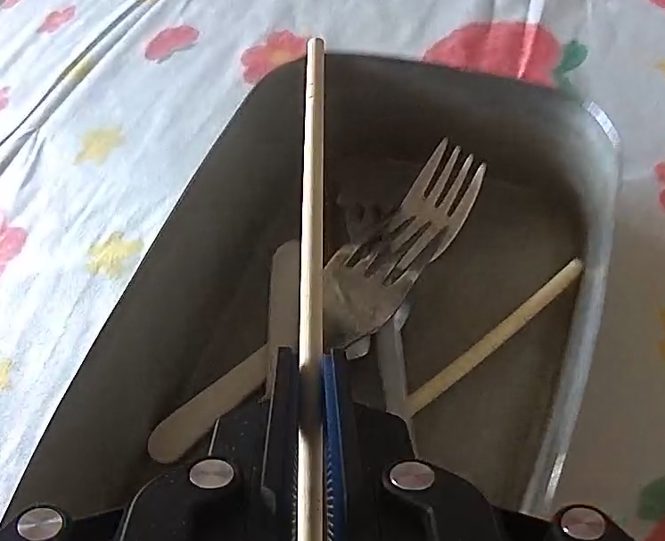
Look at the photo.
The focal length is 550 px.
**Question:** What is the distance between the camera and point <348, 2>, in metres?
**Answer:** The camera is 0.290 metres from point <348, 2>.

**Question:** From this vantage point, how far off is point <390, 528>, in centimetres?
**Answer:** Maybe 7.6 centimetres.

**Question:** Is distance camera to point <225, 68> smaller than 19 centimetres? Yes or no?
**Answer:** no

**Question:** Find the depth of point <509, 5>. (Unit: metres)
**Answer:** I'd estimate 0.266 metres.

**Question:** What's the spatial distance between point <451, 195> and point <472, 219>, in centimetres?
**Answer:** My estimate is 1.7 centimetres.

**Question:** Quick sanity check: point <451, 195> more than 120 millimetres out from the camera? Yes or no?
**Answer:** yes

